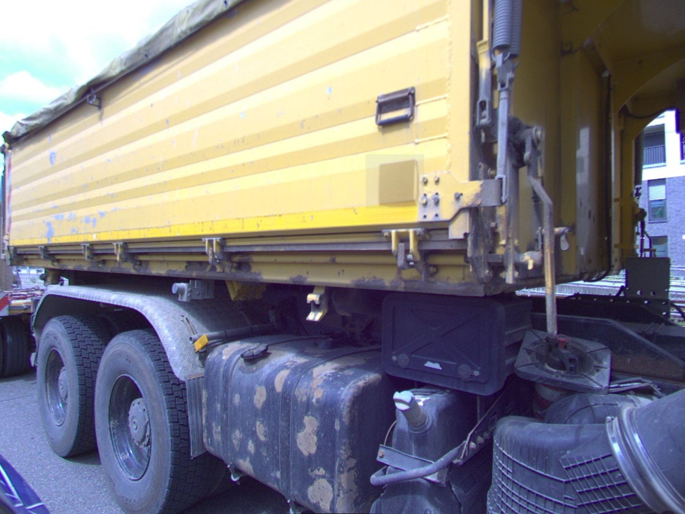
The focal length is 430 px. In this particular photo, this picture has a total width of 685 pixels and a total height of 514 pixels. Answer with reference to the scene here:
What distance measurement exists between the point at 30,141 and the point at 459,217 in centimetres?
386

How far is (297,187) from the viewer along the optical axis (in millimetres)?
1528

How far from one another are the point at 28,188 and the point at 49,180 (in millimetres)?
602

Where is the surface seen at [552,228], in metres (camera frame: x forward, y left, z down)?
(1.03, -0.51, -0.07)

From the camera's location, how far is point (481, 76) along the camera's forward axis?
110 cm

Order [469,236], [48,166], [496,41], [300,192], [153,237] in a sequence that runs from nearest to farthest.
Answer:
[496,41] < [469,236] < [300,192] < [153,237] < [48,166]

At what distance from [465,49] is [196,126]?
1.00 metres

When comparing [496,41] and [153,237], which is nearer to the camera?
[496,41]

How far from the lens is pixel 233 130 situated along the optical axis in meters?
1.61

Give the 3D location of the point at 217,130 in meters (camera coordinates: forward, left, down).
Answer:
(1.60, 0.47, -0.46)

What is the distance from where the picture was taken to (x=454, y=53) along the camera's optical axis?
1.10 metres

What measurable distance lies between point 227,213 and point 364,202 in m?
0.63

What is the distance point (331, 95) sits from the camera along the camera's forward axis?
1379 mm

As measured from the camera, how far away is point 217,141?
5.27ft

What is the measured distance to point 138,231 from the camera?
2.25m

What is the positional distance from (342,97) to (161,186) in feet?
3.32

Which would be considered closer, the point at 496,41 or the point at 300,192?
the point at 496,41

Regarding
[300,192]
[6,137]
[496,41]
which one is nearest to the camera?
[496,41]

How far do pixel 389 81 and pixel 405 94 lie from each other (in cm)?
18

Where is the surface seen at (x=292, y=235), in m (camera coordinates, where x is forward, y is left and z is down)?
(1.75, 0.21, -0.08)

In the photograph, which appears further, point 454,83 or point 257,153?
point 257,153

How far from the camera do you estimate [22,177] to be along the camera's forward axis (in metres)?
3.66

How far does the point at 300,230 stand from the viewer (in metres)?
1.50
